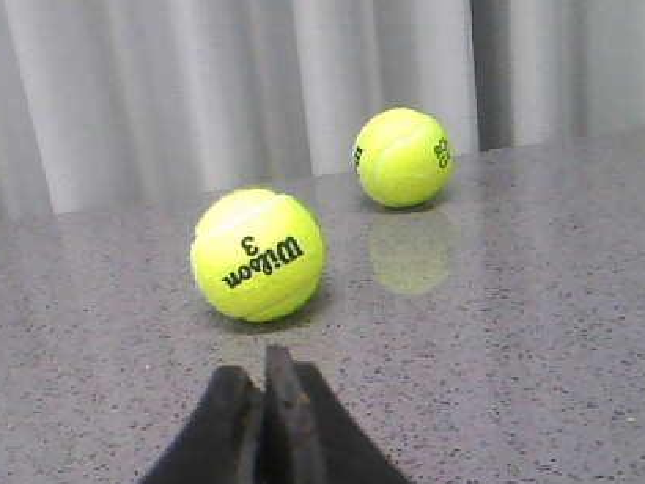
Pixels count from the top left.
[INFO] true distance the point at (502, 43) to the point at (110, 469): 51.4 cm
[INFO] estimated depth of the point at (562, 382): 31.2 cm
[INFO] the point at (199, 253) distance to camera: 37.7 cm
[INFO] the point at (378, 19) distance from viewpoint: 66.3 cm
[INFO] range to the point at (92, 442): 30.8 cm
